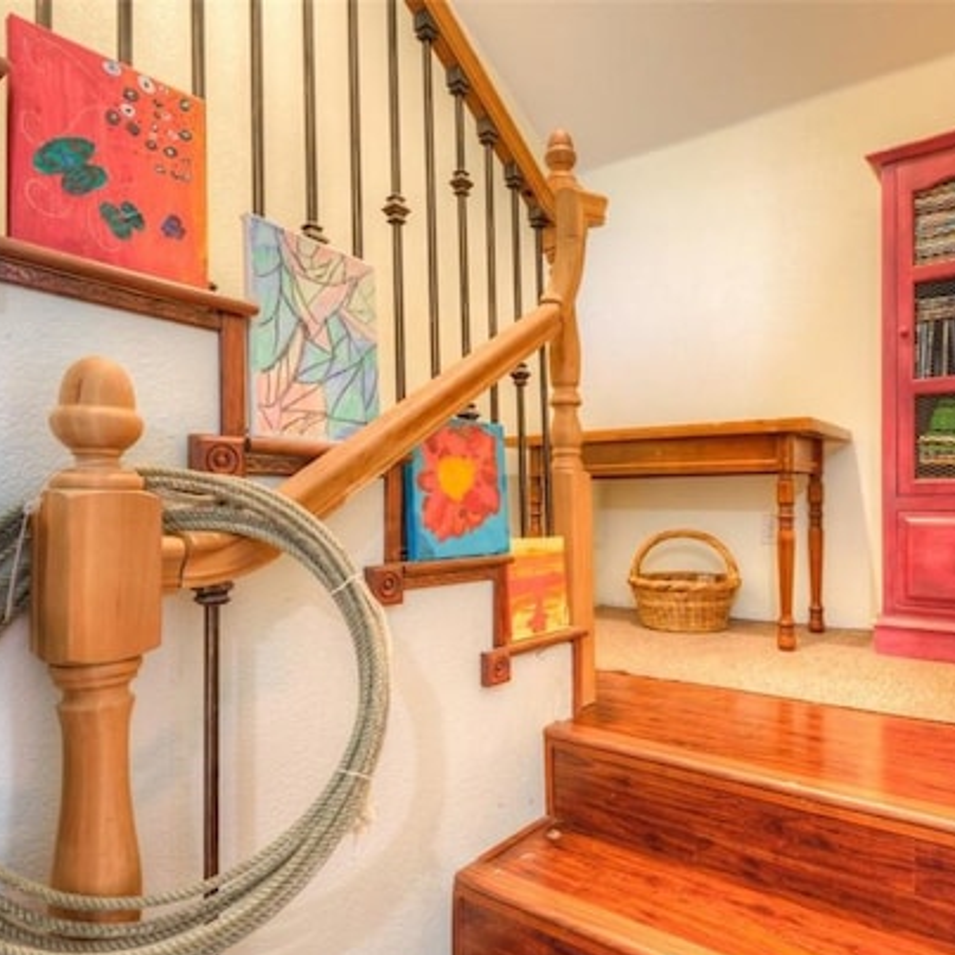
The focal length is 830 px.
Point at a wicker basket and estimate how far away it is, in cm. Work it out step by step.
Location: (683, 588)
Endpoints: (629, 584), (738, 591)
Apparent size = sqrt((738 - 629)^2 + (591 - 584)^2) = 109 px
Physical size: about 30.8 cm
Depth = focal length * physical size / apparent size = 830 * 30.8 / 109 = 234.5 cm
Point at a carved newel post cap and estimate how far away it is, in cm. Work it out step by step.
Location: (95, 418)
Endpoints: (93, 356), (100, 482)
Apparent size = sqrt((100 - 93)^2 + (482 - 356)^2) = 126 px
Physical size: about 10.7 cm
Depth = focal length * physical size / apparent size = 830 * 10.7 / 126 = 70.5 cm
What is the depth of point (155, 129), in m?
0.871
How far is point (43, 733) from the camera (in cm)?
76.3
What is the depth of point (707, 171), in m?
2.667
